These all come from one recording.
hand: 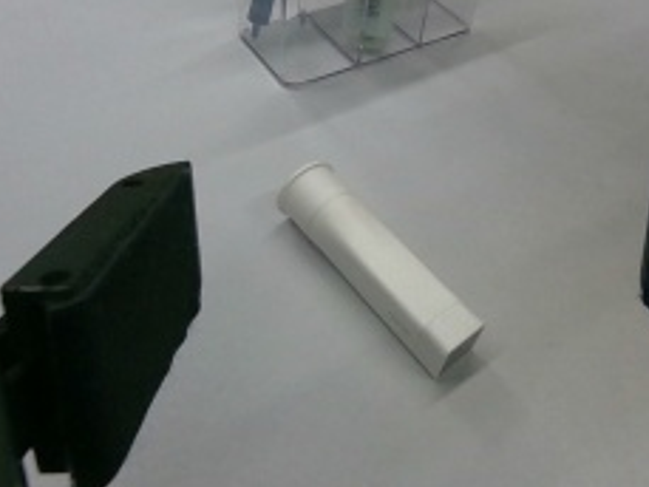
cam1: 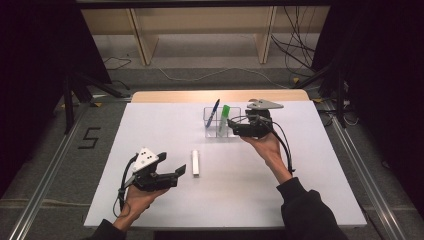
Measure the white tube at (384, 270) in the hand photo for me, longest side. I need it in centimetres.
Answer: My estimate is 8.9 centimeters.
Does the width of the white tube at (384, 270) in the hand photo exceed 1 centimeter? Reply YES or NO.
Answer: YES
